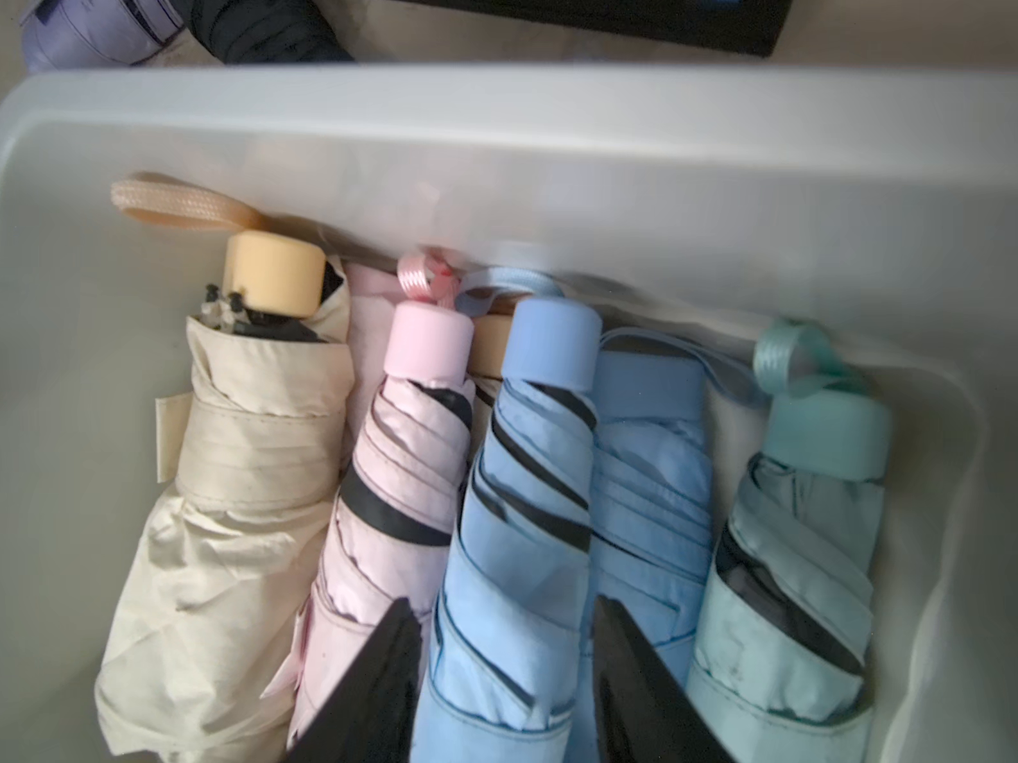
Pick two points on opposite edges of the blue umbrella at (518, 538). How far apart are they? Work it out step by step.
True size ≈ 3.7 cm
Edge pixels: (458, 528), (588, 550)
Size in the image = √((588 − 458)² + (550 − 528)²) = 132 px
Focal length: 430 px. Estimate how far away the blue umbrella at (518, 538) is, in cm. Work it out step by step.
Depth = focal length × true size ÷ size in the image = 430 × 3.7 ÷ 132 = 12.1 cm
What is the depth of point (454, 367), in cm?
14.1
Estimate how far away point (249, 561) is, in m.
0.139
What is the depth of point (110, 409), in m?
0.148
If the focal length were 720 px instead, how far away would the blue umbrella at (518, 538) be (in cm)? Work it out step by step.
Depth = focal length × true size ÷ size in the image = 720 × 3.7 ÷ 132 = 20.2 cm
